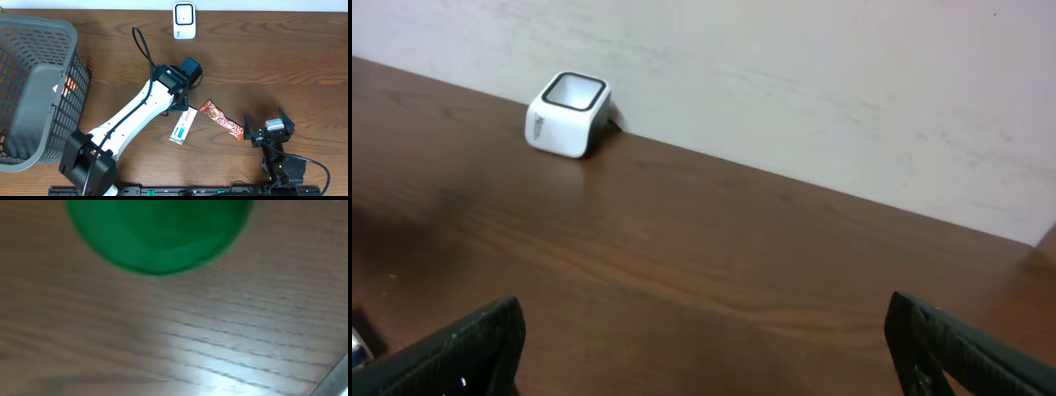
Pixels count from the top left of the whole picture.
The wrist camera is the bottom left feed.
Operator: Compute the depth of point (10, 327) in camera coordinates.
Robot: 25.4 centimetres.
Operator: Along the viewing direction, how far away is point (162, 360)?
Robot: 23.3 centimetres.
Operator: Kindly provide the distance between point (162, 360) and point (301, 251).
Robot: 10.1 centimetres.
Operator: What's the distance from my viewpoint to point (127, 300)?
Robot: 23.0 centimetres.
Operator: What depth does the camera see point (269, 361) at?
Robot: 21.7 centimetres.
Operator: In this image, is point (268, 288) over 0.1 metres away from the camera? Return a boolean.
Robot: True
